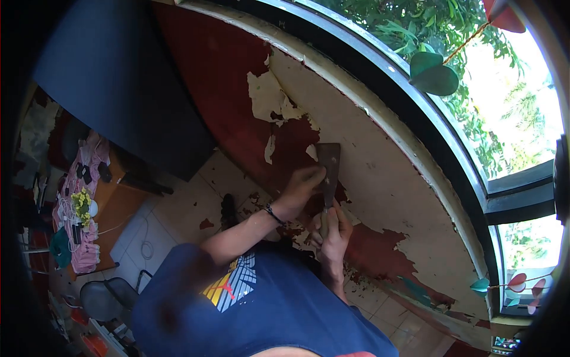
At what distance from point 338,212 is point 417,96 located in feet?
0.783

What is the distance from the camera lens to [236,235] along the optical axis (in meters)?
0.356

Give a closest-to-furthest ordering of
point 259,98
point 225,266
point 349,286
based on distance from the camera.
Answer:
point 259,98
point 225,266
point 349,286

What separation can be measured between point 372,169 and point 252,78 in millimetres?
245

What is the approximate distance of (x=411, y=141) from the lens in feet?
0.651

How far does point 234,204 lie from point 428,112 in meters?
1.465

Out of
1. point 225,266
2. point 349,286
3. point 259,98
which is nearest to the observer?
point 259,98

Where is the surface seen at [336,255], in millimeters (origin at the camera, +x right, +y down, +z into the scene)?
(84, 142, 311)

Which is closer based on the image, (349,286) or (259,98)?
(259,98)

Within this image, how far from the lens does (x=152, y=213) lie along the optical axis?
4.240 ft

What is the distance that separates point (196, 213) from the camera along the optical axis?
137.3 cm

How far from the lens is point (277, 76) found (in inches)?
9.99

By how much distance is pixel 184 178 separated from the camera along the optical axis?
1388 millimetres

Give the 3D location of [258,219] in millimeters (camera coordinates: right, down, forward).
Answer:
(-64, 80, 350)

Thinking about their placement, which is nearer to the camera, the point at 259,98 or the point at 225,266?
the point at 259,98

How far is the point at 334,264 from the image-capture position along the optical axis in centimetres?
31.6

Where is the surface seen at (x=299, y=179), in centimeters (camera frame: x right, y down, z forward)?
(1.6, 0.2, 35.3)

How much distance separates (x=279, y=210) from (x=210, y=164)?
131.7cm

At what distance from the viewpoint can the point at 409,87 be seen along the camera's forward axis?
16.6 cm

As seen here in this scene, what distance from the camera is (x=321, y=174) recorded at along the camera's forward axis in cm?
32.9

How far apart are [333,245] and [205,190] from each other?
1373 millimetres

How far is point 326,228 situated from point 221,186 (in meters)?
1.315
